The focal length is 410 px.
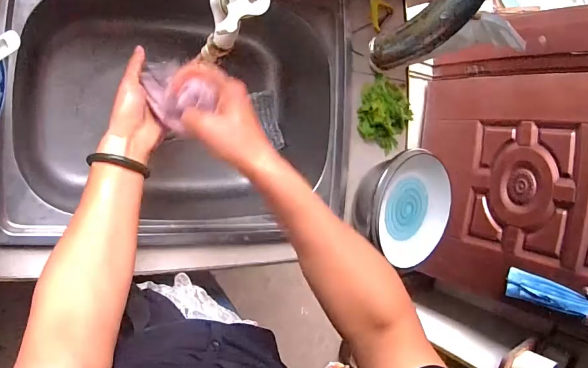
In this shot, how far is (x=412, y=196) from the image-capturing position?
0.658m

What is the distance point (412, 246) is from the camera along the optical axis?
654 millimetres

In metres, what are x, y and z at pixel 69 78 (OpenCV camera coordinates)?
(-0.350, -0.174, 0.561)

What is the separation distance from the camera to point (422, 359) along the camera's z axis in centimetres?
33.5

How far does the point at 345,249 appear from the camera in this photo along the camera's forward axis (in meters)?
0.384

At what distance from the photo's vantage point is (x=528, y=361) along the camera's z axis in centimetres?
124.6

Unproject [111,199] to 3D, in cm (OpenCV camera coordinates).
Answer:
(-17.8, 1.5, 36.9)

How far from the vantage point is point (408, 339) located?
0.355m

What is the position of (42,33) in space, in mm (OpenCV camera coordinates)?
(-398, -257, 539)

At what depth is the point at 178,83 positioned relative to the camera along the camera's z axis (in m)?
0.394

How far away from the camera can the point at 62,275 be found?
312mm

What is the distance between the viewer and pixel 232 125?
0.377 m
